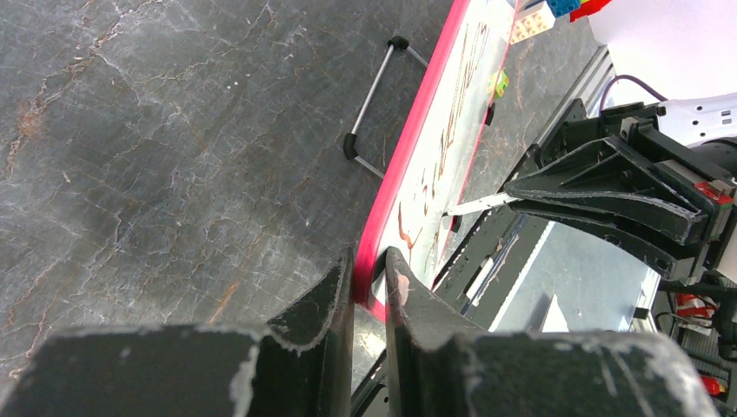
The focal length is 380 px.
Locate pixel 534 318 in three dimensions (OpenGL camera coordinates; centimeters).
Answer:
(24.7, -16.8, -57.6)

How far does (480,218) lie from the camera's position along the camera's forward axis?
50.4cm

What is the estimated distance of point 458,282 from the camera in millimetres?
471

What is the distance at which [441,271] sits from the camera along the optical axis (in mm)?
456

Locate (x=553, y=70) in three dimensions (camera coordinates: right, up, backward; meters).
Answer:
(0.306, 0.238, -0.639)

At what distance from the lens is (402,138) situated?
0.134 m

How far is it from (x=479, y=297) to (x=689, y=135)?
1.130 ft

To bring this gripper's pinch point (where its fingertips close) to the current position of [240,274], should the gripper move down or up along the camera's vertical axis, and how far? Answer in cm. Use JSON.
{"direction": "down", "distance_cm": 3.5}

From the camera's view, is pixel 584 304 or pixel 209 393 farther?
pixel 584 304

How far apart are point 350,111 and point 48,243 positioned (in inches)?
10.22

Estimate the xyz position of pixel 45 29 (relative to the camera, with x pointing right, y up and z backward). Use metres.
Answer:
(-0.207, 0.114, -0.235)

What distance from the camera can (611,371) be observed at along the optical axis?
32 mm

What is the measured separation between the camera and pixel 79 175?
0.798ft

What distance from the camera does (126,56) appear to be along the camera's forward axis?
0.855 feet

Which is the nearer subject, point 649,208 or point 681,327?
point 649,208

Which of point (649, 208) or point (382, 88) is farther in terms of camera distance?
point (382, 88)

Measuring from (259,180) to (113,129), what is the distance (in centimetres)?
10.7

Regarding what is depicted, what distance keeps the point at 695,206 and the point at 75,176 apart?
38.4cm

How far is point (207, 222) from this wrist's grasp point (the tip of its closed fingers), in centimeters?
19.1

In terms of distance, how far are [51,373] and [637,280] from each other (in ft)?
3.427

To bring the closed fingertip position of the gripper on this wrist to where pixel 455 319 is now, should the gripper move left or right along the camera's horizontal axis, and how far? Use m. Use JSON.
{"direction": "right", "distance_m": 0.020}

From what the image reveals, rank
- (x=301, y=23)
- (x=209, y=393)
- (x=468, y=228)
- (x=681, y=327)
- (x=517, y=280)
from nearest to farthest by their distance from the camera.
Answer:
(x=209, y=393)
(x=301, y=23)
(x=468, y=228)
(x=517, y=280)
(x=681, y=327)

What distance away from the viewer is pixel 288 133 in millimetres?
334

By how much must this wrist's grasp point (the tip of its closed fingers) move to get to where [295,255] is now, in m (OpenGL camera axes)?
(-0.069, -0.023, -0.187)

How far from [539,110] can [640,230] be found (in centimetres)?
40.9

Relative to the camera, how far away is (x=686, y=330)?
3027 millimetres

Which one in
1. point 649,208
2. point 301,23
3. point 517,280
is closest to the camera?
point 649,208
